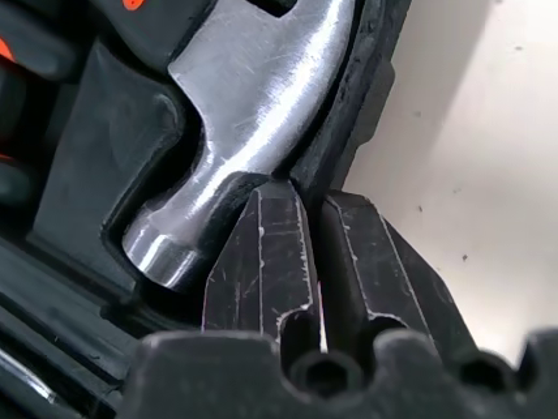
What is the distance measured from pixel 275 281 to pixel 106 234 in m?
0.067

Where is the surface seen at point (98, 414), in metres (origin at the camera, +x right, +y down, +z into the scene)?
(-0.047, 0.054, 0.136)

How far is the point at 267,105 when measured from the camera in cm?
10.3

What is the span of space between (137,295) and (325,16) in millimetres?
73

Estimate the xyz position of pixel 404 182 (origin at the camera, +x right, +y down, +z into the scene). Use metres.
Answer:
(0.034, -0.008, 0.139)

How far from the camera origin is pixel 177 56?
0.114 m

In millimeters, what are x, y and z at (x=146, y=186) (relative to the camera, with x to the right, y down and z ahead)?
(-32, -6, 122)

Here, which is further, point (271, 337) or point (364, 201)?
point (364, 201)

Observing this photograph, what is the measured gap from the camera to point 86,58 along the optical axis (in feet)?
0.421

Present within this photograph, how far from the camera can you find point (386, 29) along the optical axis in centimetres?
10.0

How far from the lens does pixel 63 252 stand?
0.122 meters

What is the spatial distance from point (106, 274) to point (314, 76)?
65 millimetres

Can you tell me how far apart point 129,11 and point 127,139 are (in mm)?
29

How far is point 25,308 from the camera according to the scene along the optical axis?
0.125m

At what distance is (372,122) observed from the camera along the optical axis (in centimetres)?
11.1

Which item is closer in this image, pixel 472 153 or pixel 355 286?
pixel 355 286

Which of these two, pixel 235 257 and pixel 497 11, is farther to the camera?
pixel 497 11

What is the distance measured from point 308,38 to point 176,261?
0.187 ft

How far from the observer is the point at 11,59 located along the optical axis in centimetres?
12.9

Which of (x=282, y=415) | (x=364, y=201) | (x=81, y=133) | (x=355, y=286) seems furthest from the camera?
(x=81, y=133)

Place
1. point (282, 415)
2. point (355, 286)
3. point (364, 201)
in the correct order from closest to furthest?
point (282, 415) → point (355, 286) → point (364, 201)

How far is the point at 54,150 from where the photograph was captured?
14.1 cm

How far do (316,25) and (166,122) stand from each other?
4.1cm
